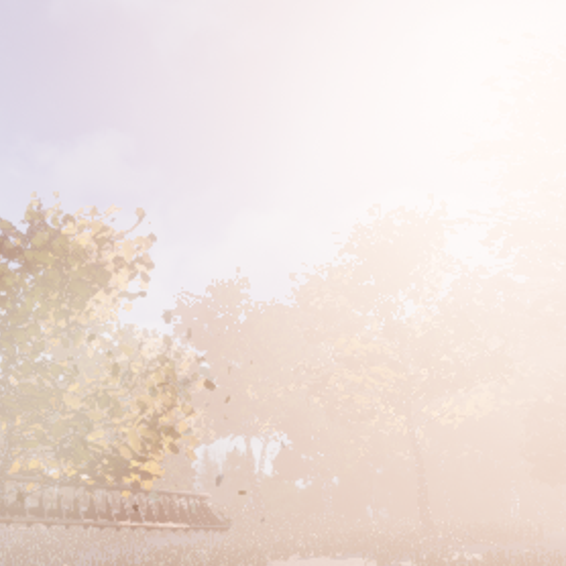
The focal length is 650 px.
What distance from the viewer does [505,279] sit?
2139 inches

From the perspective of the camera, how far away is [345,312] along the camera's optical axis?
57.3 m

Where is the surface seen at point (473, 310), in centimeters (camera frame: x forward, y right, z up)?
(5222, 1461, -209)

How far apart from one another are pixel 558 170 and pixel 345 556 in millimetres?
37508

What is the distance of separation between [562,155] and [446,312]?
61.8 ft

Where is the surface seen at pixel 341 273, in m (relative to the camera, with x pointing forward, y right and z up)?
(55.99, 4.71, 0.82)

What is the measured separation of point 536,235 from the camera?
48.9m

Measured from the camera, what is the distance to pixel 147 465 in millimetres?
31961

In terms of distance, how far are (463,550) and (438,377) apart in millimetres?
11977

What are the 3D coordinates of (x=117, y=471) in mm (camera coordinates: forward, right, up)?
(27957, -7262, -8122)

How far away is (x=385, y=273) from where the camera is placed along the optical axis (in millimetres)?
54254

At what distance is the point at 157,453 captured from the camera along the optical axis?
26478mm

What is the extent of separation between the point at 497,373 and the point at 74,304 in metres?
33.5

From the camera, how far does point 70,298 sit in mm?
29571

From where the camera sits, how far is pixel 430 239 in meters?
56.6

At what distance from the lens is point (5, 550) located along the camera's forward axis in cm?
5407
